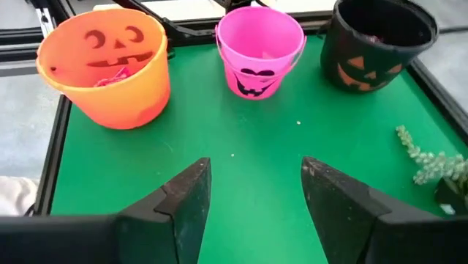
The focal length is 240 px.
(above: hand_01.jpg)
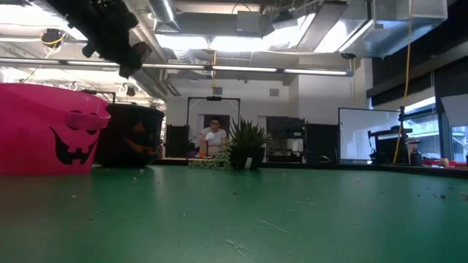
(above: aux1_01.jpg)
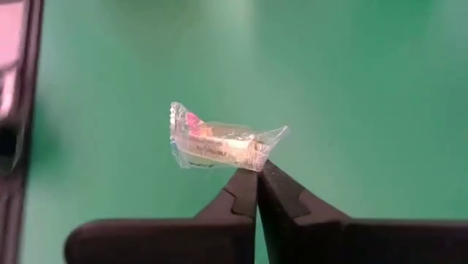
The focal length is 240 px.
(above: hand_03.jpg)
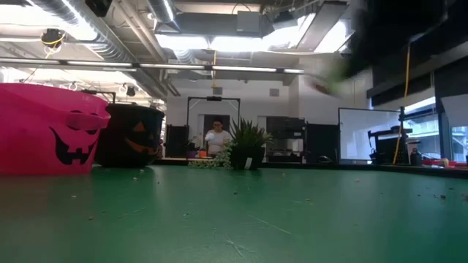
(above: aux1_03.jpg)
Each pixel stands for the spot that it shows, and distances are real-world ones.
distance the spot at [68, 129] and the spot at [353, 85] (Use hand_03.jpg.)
about 0.274 metres

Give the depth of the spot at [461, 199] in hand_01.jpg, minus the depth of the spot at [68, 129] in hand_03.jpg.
0.104 metres

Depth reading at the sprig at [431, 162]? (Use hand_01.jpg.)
about 0.396 metres

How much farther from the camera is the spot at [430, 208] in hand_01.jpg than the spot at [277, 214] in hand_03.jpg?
0.301 metres

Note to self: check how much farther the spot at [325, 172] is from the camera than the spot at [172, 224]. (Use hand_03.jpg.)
about 0.165 metres

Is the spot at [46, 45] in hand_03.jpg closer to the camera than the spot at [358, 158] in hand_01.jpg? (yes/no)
yes

